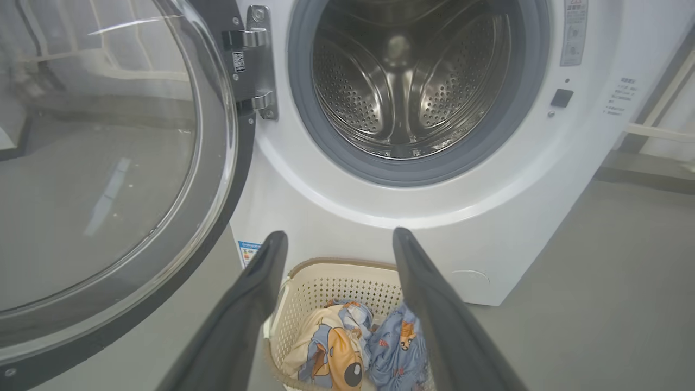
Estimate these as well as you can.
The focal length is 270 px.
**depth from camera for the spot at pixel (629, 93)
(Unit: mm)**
265 mm

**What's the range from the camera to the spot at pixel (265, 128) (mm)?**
372 mm

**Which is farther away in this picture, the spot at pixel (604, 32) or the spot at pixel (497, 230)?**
the spot at pixel (497, 230)

